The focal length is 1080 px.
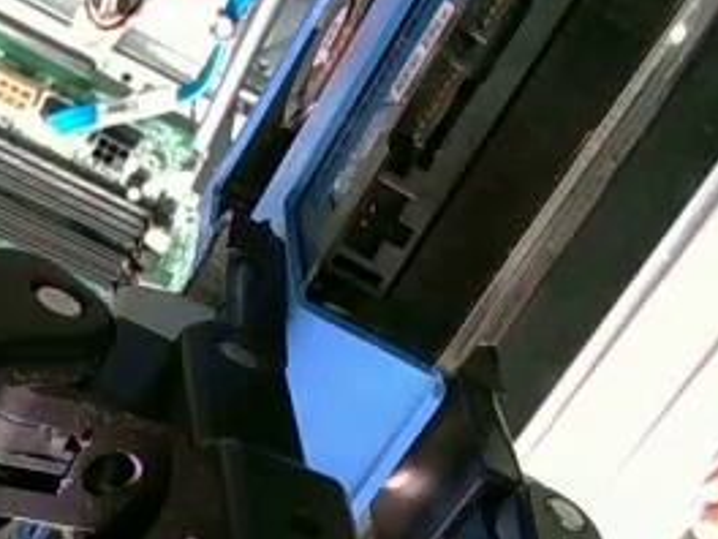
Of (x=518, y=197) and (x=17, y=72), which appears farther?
(x=17, y=72)

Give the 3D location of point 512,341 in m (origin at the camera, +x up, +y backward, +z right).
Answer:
(-0.018, -0.259, 0.036)

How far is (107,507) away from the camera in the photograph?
10.7 cm

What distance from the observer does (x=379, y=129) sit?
147mm

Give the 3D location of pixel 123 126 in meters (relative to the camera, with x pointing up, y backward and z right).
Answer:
(0.051, -0.391, -0.085)

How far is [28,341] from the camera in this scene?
9.7 centimetres

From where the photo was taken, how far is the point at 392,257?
0.14 m

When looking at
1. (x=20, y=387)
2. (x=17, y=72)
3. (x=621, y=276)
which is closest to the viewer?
(x=20, y=387)

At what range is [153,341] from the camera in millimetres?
118

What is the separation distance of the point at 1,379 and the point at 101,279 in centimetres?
31.9

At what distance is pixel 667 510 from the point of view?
0.49 m

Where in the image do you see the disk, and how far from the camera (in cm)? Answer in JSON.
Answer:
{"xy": [466, 25], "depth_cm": 14.0}

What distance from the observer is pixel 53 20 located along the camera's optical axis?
0.39 meters

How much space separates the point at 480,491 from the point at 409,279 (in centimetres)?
3.2

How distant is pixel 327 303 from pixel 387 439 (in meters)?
0.02

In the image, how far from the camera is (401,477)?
14.1 cm

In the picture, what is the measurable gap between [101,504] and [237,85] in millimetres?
183

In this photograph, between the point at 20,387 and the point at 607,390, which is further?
the point at 607,390
